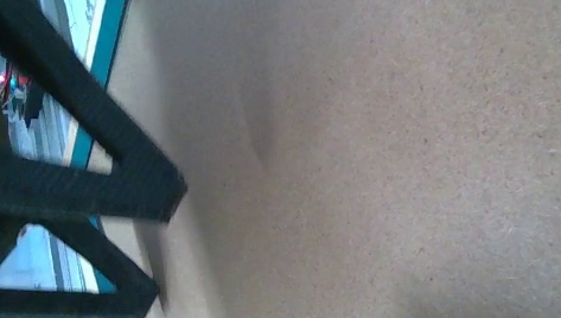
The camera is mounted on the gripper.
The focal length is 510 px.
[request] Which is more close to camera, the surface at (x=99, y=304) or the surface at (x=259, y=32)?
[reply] The surface at (x=259, y=32)
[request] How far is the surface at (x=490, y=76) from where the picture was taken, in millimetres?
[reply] 95 millimeters
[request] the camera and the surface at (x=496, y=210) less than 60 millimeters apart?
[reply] No
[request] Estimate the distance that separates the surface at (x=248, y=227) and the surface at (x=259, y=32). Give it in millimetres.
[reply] 61 millimeters
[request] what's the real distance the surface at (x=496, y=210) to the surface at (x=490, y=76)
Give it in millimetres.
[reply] 26 millimeters
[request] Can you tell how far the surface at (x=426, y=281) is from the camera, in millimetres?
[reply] 105 millimeters
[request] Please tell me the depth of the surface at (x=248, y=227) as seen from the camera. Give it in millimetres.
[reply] 166 millimeters
